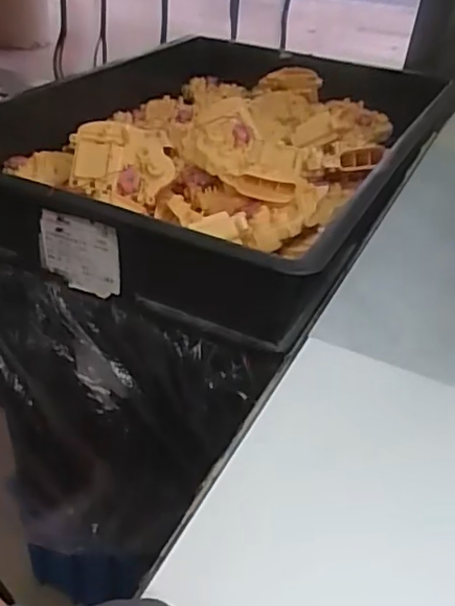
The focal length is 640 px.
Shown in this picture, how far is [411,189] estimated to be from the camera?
0.599 metres

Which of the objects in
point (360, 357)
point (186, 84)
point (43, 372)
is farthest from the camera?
point (186, 84)

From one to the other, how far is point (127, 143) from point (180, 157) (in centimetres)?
6.0

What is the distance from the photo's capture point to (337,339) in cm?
40.8

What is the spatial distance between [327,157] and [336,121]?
0.172ft

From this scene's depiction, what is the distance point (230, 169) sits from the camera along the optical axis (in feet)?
1.821

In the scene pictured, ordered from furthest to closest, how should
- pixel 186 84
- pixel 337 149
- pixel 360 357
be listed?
pixel 186 84 → pixel 337 149 → pixel 360 357

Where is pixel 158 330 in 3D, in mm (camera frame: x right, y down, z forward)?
(-57, 23, 518)

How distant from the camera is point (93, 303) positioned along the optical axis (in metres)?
0.535

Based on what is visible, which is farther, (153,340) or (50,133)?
(50,133)

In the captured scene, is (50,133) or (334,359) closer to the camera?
(334,359)

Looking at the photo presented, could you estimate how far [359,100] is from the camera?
892 mm

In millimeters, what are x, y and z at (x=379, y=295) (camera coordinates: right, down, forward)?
(104, -5, 448)

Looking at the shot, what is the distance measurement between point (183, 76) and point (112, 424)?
0.561 metres

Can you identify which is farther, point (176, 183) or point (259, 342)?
point (176, 183)

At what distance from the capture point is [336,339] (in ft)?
1.337

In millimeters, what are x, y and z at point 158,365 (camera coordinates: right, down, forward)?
(-58, 53, 529)

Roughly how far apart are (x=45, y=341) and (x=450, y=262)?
346 millimetres

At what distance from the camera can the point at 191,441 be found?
0.532 m

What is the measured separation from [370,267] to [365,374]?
11.3 cm

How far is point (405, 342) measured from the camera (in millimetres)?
413

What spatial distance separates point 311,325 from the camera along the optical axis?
16.37 inches

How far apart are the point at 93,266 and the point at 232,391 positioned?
6.16 inches
